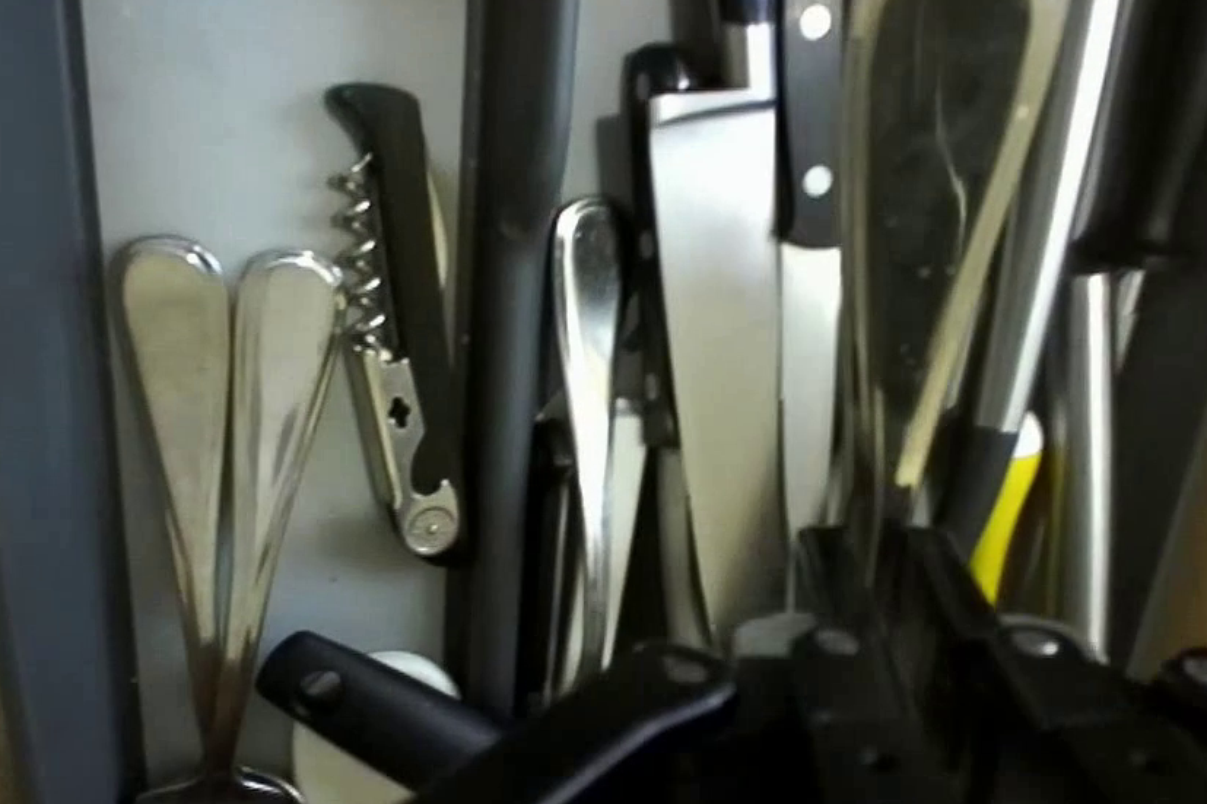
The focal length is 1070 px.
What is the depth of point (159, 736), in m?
0.295
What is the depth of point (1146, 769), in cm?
9.7
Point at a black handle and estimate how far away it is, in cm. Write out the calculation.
Pixel: (391, 720)
Opposite edges: (352, 754), (397, 671)
Apparent size = √((397 - 352)² + (754 - 671)²) = 94 px
True size ≈ 2.5 cm
Distance from the camera = focal length × true size / apparent size = 1070 × 2.5 / 94 = 28.5 cm
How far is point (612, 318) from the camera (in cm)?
29.2
